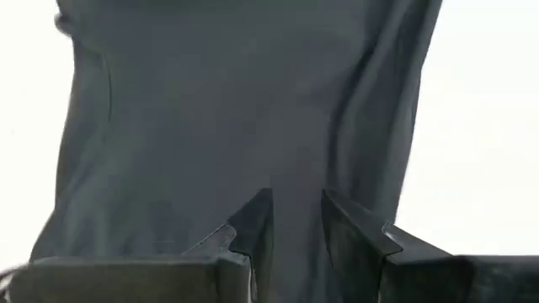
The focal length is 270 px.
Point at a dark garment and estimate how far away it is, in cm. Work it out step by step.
Pixel: (242, 96)
Endpoints: (67, 120), (407, 156)
Apparent size = √((407 - 67)² + (156 - 120)²) = 342 px
Actual size ≈ 28.7 cm
Distance from the camera = focal length · actual size / apparent size = 270 · 28.7 / 342 = 22.7 cm
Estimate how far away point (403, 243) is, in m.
0.063
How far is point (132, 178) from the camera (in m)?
0.224
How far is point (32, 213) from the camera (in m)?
0.230
